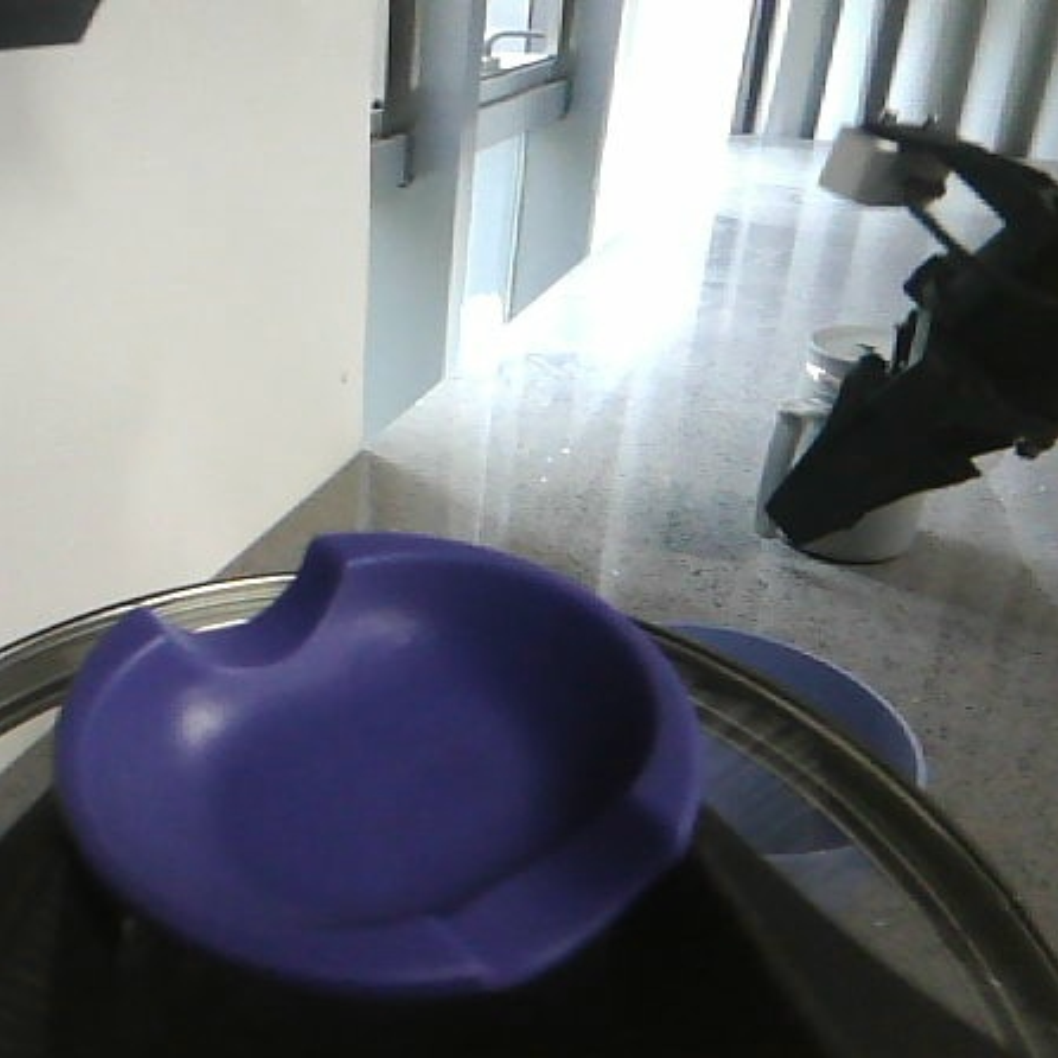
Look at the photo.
A gripper closing on the blue bowl seen at (406, 781) needs an opening of about 58 millimeters.
